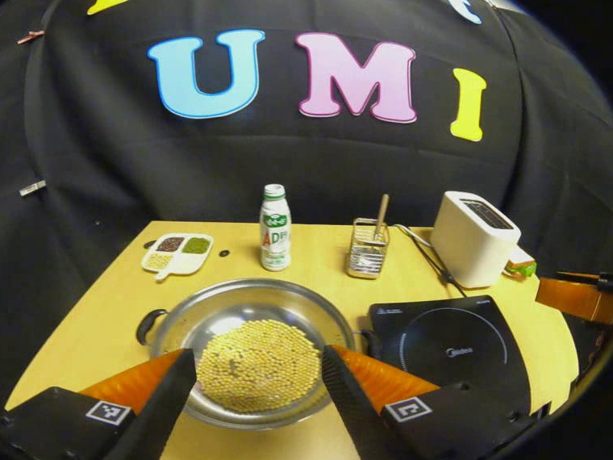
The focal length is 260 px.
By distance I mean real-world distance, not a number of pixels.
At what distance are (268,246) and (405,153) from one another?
539 mm

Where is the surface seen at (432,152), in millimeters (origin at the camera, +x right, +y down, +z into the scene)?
(420, -275, 731)

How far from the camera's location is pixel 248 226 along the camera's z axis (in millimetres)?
720

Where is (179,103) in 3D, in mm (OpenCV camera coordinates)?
(-326, -399, 563)

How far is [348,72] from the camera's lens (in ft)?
1.915

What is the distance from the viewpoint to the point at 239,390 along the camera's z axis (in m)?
0.288

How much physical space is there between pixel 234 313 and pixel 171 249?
280 millimetres

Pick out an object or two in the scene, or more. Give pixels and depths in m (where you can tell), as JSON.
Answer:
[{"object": "little divided dish", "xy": [177, 252], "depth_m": 0.550}, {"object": "white toaster", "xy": [473, 236], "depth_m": 0.451}, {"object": "wire holder", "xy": [368, 259]}, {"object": "small bottle", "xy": [274, 229], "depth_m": 0.494}, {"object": "table", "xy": [92, 335], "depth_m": 0.313}, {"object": "induction cooktop", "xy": [451, 346], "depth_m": 0.307}]

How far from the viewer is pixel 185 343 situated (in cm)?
32.5

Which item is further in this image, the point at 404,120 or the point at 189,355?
the point at 404,120

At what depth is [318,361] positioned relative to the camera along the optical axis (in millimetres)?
347

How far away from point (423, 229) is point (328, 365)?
0.679m

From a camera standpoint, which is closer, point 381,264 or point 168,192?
point 381,264

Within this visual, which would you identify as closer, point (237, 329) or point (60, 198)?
point (237, 329)

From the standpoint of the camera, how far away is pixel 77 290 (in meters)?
0.722

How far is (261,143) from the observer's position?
0.677 metres

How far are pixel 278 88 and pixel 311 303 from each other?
23.62 inches

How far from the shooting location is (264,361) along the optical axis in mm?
343
